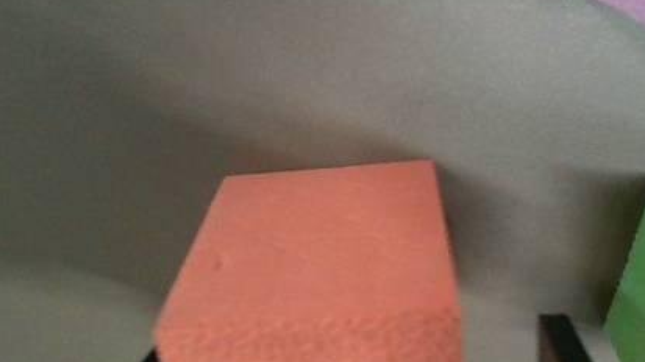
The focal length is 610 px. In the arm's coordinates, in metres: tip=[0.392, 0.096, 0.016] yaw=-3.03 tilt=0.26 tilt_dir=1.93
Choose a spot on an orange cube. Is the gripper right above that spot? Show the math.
Orange cube: at (320, 311)
Where the gripper would land: (374, 328)
Offset right in the picture ≈ -0.009 m
Offset up in the picture ≈ 0.038 m
Picture right, in the arm's axes = (cos(yaw), sin(yaw)) = (cos(-3.03), sin(-3.03)) = (-0.994, -0.111)
Picture up, in the arm's axes = (-sin(yaw), cos(yaw)) = (0.111, -0.994)
Move = offset right × picture right + offset up × picture up = -0.009 × (-0.994, -0.111) + 0.038 × (0.111, -0.994) = (0.013, -0.037) m
New position = tip + move = (0.392, 0.096) + (0.013, -0.037) = (0.405, 0.059) m
Distance to move = √(0.013² + (-0.037)²) = 0.039 m
Lined up (within 0.02 m)? 0.039 ≥ 0.02, so no
